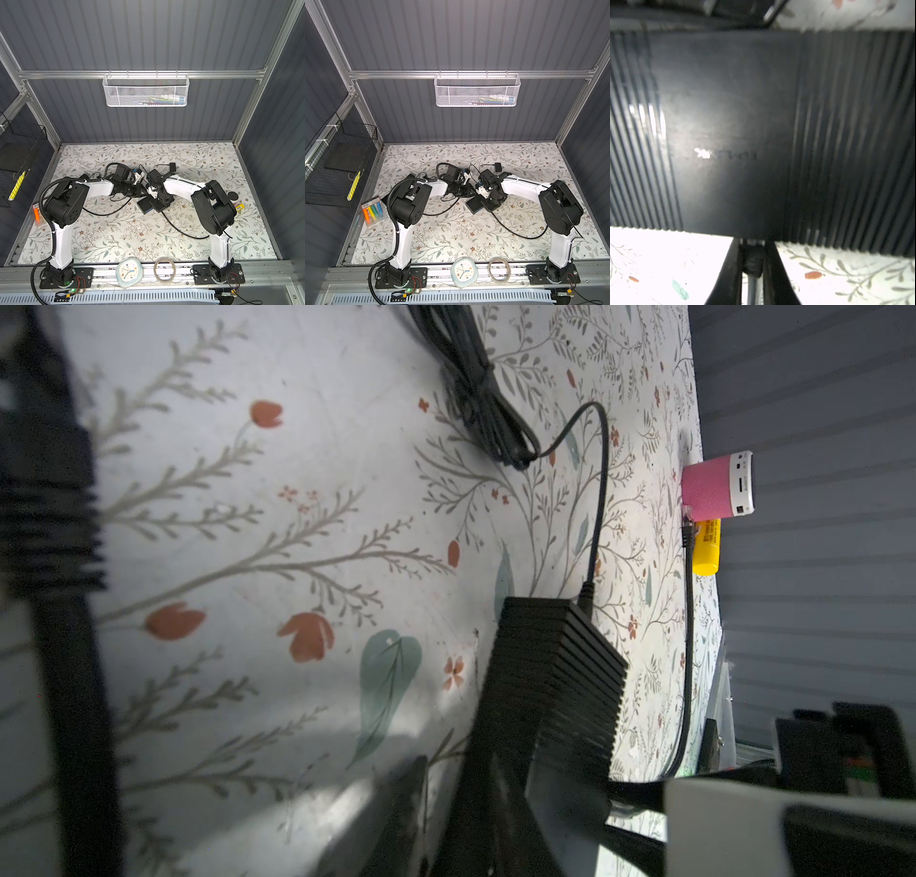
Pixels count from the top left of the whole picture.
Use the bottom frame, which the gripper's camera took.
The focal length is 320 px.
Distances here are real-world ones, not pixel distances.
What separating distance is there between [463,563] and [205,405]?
0.248 feet

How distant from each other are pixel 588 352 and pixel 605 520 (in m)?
0.09

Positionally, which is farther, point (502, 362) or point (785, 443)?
point (785, 443)

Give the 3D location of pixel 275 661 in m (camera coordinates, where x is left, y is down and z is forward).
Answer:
(0.040, 0.014, 0.071)

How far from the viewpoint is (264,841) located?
69 millimetres

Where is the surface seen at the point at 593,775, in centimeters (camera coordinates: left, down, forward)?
(-5.3, 6.7, 12.5)

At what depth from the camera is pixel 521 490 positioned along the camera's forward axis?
139 mm

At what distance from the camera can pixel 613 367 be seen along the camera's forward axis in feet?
0.72

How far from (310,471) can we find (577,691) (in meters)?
0.10

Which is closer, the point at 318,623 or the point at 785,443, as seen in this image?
the point at 318,623

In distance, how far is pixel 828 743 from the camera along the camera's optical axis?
0.338 ft

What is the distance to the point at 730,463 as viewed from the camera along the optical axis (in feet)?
1.08

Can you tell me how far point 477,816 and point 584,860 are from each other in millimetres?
56

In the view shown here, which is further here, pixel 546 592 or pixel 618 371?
pixel 618 371

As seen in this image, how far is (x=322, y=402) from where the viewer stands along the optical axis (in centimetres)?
7.9

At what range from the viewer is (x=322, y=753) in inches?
3.05

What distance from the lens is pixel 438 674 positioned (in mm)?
104
